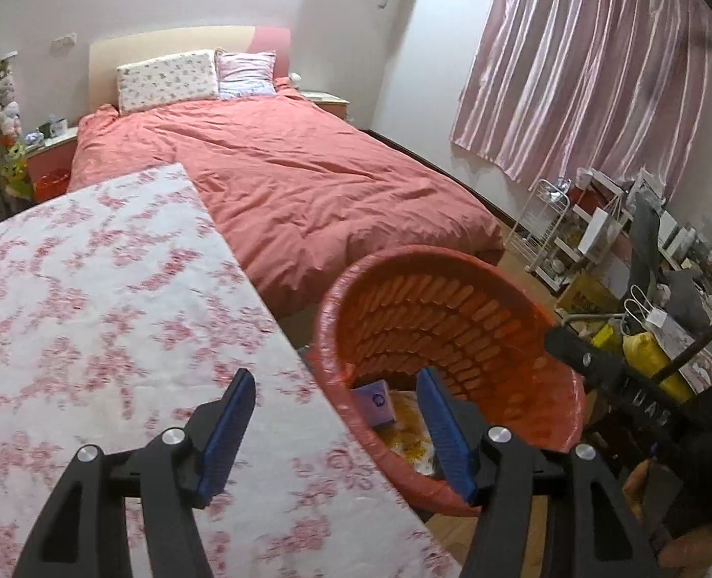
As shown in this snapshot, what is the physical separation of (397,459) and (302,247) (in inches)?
21.88

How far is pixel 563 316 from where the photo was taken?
1.498 metres

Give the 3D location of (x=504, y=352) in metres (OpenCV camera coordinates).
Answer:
(0.181, 0.075, 0.347)

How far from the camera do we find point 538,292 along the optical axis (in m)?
1.617

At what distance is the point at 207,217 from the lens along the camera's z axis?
28.3 cm

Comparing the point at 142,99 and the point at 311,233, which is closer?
the point at 311,233

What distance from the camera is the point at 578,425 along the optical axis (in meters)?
0.207

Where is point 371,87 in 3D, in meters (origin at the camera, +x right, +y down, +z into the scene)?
(0.172, -1.900, 2.535)

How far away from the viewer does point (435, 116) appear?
2.331 metres

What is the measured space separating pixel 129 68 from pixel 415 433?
7.123ft

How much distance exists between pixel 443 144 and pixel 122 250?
8.617 ft

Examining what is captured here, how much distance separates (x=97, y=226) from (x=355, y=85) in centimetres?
282.8

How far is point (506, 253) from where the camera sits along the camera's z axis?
1833 mm

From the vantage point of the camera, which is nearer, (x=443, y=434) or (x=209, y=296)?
(x=443, y=434)

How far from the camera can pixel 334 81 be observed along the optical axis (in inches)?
89.59

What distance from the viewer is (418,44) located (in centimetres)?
211.8

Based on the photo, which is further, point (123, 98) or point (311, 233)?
point (123, 98)

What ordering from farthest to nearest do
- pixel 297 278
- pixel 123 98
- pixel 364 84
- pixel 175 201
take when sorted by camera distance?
1. pixel 364 84
2. pixel 123 98
3. pixel 297 278
4. pixel 175 201

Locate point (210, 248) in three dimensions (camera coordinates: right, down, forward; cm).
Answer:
(-12.5, -3.6, 25.1)

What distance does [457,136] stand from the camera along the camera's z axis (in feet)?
7.221

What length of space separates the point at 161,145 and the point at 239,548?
4.270ft

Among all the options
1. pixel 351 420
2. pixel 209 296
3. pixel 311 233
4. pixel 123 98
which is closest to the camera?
pixel 351 420

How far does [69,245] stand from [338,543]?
337 mm
